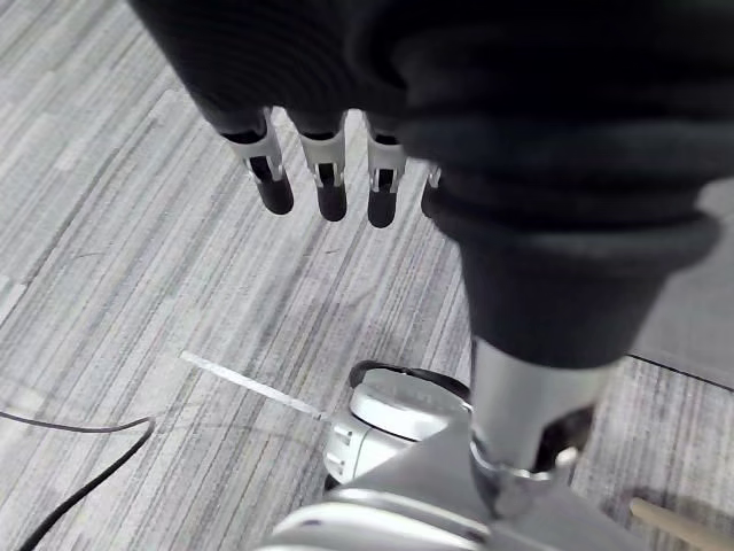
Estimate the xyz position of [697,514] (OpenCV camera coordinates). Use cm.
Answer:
(45.4, 31.9, 47.4)

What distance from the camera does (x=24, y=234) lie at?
0.642 meters

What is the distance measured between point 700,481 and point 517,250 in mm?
690

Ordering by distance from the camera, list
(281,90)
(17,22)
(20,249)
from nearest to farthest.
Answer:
(281,90) < (20,249) < (17,22)

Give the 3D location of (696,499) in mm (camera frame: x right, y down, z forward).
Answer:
(457, 301, 480)

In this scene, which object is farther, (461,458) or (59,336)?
(59,336)

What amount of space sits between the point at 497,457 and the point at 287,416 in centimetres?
51.9

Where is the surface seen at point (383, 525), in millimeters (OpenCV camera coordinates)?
(3, 78, 113)

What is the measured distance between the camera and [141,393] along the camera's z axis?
55.2cm

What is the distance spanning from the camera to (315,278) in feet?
1.965

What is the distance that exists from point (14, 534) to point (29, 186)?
0.608 meters

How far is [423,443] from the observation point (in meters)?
0.177

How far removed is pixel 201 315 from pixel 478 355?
24.04 inches

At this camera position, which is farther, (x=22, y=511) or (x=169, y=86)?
(x=169, y=86)

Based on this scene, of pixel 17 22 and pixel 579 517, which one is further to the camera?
pixel 17 22

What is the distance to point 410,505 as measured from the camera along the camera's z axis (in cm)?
11.8

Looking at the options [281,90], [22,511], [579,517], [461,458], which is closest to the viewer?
[281,90]

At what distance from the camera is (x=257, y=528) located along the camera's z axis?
49.3cm

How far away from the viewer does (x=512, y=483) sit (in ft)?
0.250

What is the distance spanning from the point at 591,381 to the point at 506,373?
0.043 feet

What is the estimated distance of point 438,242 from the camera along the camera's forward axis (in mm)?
611

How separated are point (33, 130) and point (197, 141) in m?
0.357

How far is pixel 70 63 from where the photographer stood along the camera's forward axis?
0.753 m
